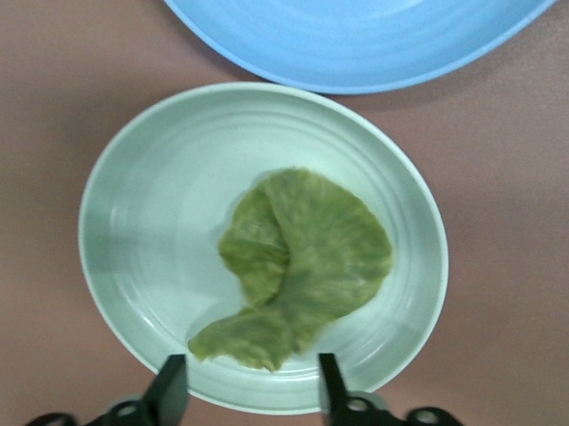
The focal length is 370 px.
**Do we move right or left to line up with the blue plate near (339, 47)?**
Easy: right.

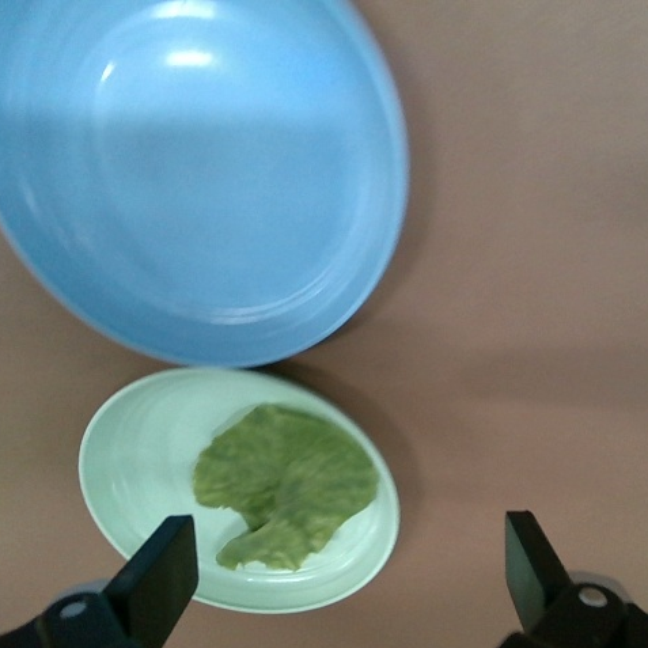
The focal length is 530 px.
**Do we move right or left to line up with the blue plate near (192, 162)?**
Easy: left.

